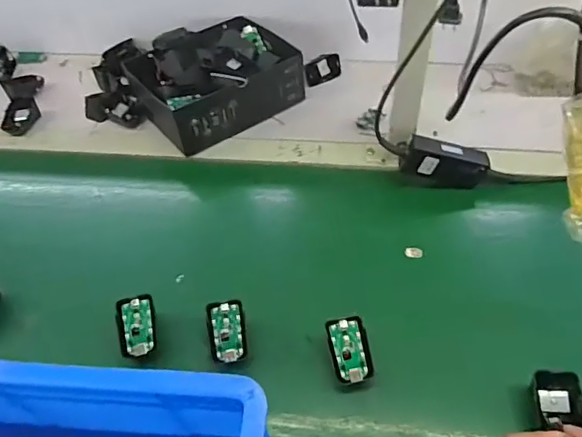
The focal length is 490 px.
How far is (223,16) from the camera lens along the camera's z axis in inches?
40.10

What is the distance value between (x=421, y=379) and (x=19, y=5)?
1.055 metres

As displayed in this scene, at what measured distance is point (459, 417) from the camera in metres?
0.958

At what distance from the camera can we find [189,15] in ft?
3.326

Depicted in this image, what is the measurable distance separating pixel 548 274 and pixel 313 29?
766 millimetres

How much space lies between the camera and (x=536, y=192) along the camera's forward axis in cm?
95.4

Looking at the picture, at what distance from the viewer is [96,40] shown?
3.285ft

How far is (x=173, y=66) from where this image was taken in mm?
785

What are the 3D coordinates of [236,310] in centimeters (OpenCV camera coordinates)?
(-6.3, 10.5, 57.3)

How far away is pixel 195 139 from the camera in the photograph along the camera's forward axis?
0.765 m

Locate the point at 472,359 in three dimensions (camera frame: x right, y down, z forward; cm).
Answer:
(35.9, 27.7, 97.8)

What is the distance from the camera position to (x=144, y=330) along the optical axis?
57.4 centimetres

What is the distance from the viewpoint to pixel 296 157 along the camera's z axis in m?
0.766

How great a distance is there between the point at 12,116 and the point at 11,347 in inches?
16.79

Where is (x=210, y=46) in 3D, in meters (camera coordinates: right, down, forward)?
(-0.142, -0.302, 0.865)

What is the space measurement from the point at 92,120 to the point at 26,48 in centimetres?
29.6

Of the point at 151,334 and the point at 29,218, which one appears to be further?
the point at 29,218

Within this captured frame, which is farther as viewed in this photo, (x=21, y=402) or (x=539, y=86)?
(x=539, y=86)

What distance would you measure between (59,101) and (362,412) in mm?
809

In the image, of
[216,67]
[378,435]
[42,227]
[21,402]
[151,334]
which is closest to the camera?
[21,402]

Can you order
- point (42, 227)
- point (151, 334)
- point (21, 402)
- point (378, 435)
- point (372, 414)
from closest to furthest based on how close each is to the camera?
1. point (21, 402)
2. point (378, 435)
3. point (151, 334)
4. point (42, 227)
5. point (372, 414)

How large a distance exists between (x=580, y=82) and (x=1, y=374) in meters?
0.467
